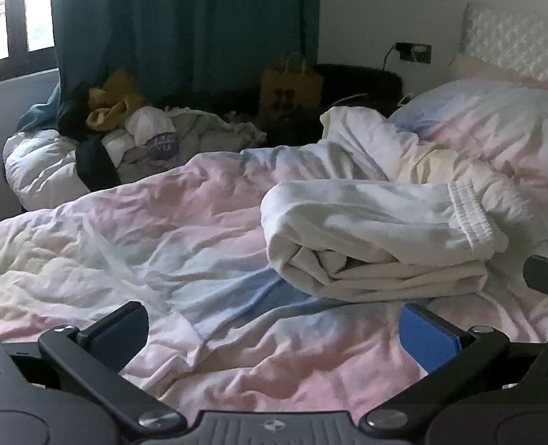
Operator: Which one's nearer, point 64,167 or the rumpled pastel duvet seen at 177,245?
Robot: The rumpled pastel duvet seen at 177,245.
Operator: Does the camera see point 31,126 at a greater distance than point 168,62?
Robot: Nope.
Operator: Could you estimate how far point 380,212 is from the camera?
Robot: 54 cm.
Operator: How far into the scene is point 261,298, counting from the camera?
Robot: 49 cm.
Operator: Give the depth of point 143,108 relative to the camera.
Robot: 126 cm.
